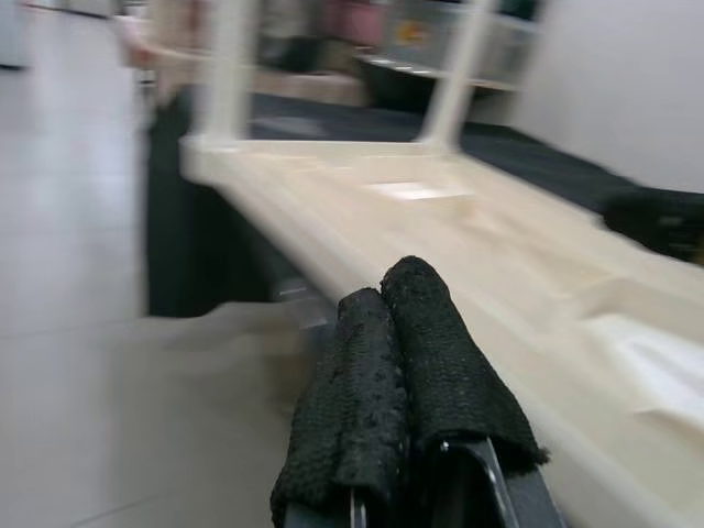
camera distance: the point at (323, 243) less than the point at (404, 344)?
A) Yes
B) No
B
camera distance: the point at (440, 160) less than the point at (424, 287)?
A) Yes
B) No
B
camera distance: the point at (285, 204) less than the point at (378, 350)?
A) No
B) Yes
A
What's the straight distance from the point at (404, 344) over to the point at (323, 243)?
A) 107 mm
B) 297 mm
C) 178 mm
B
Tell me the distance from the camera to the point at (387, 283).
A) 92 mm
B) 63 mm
A
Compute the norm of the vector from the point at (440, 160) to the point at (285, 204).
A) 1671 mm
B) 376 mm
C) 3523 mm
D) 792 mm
B
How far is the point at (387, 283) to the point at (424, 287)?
11 mm
